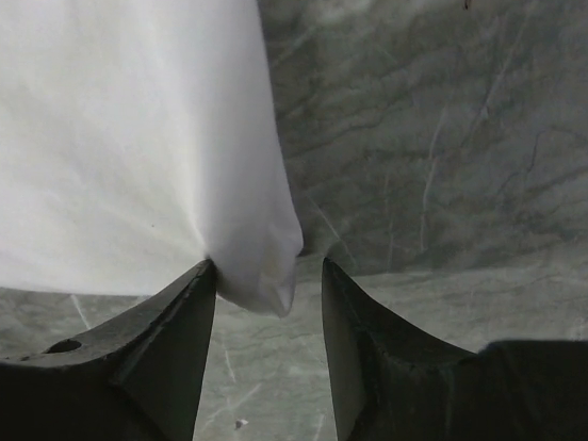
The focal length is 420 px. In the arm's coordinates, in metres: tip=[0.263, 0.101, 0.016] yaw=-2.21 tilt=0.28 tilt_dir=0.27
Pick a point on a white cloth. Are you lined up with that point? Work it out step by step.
White cloth: pixel (107, 152)
Going straight down, the gripper lands at: (267, 272)
Gap right in the picture ≈ -0.053 m
Gap up in the picture ≈ 0.041 m
Picture right, in the arm's axes = (cos(yaw), sin(yaw)) = (cos(-2.21), sin(-2.21)) = (-0.597, -0.803)
Picture up, in the arm's axes = (-sin(yaw), cos(yaw)) = (0.803, -0.597)
Move = gap right × picture right + gap up × picture up = -0.053 × (-0.597, -0.803) + 0.041 × (0.803, -0.597) = (0.065, 0.018) m
Target = tip + move = (0.263, 0.101) + (0.065, 0.018) = (0.328, 0.119) m
Length of the move = √(0.065² + 0.018²) = 0.067 m
Lined up (within 0.02 m)? 0.067 ≥ 0.02, so no
